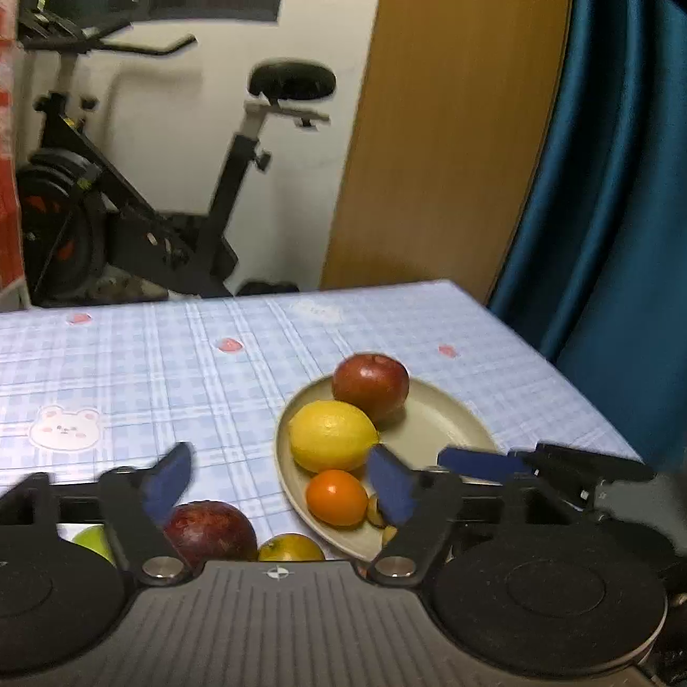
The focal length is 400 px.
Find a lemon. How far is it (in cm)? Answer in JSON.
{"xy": [331, 436], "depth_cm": 26.7}
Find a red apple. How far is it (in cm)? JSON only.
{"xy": [370, 386], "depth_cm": 30.9}
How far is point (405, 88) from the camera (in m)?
0.477
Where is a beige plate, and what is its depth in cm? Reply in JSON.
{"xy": [455, 423], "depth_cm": 35.0}
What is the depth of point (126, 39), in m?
0.837
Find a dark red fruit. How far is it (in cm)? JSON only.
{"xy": [210, 531], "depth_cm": 19.0}
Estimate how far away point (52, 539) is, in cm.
6.2
